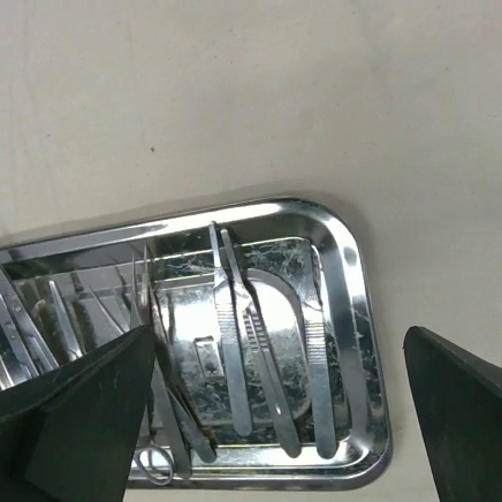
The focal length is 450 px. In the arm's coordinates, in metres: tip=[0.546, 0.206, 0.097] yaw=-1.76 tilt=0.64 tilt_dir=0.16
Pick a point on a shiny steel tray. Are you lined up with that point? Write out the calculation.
Shiny steel tray: at (301, 258)
Going straight down, the gripper lands at: (319, 278)
Offset right in the picture ≈ -0.009 m
Offset up in the picture ≈ 0.009 m
Picture right, in the arm's axes = (cos(yaw), sin(yaw)) = (cos(-1.76), sin(-1.76)) = (-0.188, -0.982)
Picture up, in the arm's axes = (-sin(yaw), cos(yaw)) = (0.982, -0.188)
Move = offset right · picture right + offset up · picture up = -0.009 · (-0.188, -0.982) + 0.009 · (0.982, -0.188) = (0.011, 0.007) m
New position = tip + move = (0.546, 0.206) + (0.011, 0.007) = (0.557, 0.213) m
Length of the move = √(0.011² + 0.007²) = 0.013 m
Lined up (within 0.02 m)? 0.013 < 0.02, so yes
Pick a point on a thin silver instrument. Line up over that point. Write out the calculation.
Thin silver instrument: at (234, 365)
Going straight down, the gripper lands at: (319, 278)
Offset right in the picture ≈ -0.046 m
Offset up in the picture ≈ -0.053 m
Picture right, in the arm's axes = (cos(yaw), sin(yaw)) = (cos(-1.76), sin(-1.76)) = (-0.188, -0.982)
Picture up, in the arm's axes = (-sin(yaw), cos(yaw)) = (0.982, -0.188)
Move = offset right · picture right + offset up · picture up = -0.046 · (-0.188, -0.982) + (-0.053) · (0.982, -0.188) = (-0.043, 0.055) m
New position = tip + move = (0.546, 0.206) + (-0.043, 0.055) = (0.503, 0.261) m
Length of the move = √((-0.043)² + 0.055²) = 0.070 m
Lined up before the move (within 0.02 m)? 0.070 ≥ 0.02, so no
